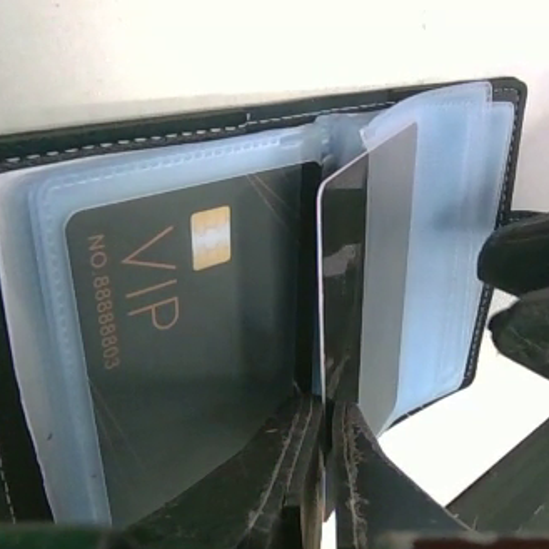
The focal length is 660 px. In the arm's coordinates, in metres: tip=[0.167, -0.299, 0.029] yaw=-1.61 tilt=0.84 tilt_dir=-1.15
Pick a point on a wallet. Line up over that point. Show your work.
Wallet: at (144, 281)
Where the gripper would land: (297, 389)
Gap right in the image ≈ -0.035 m
Gap up in the image ≈ 0.042 m
Image right, in the arm's axes = (cos(yaw), sin(yaw)) = (cos(-1.61), sin(-1.61)) = (-0.039, -0.999)
Image up, in the arm's axes = (-sin(yaw), cos(yaw)) = (0.999, -0.039)
Move = gap right · image right + gap up · image up = -0.035 · (-0.039, -0.999) + 0.042 · (0.999, -0.039) = (0.043, 0.033) m
Target = tip + move = (0.167, -0.299) + (0.043, 0.033) = (0.210, -0.266) m
Length of the move = √(0.043² + 0.033²) = 0.054 m
Lined up before the move (within 0.02 m)? 0.054 ≥ 0.02, so no
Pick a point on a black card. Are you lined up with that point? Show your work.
Black card: at (184, 276)
Where the gripper would land: (297, 389)
Gap right in the image ≈ -0.027 m
Gap up in the image ≈ 0.040 m
Image right, in the arm's axes = (cos(yaw), sin(yaw)) = (cos(-1.61), sin(-1.61)) = (-0.039, -0.999)
Image up, in the arm's axes = (-sin(yaw), cos(yaw)) = (0.999, -0.039)
Move = gap right · image right + gap up · image up = -0.027 · (-0.039, -0.999) + 0.040 · (0.999, -0.039) = (0.041, 0.025) m
Target = tip + move = (0.167, -0.299) + (0.041, 0.025) = (0.208, -0.274) m
Length of the move = √(0.041² + 0.025²) = 0.048 m
Lined up (within 0.02 m)? 0.048 ≥ 0.02, so no
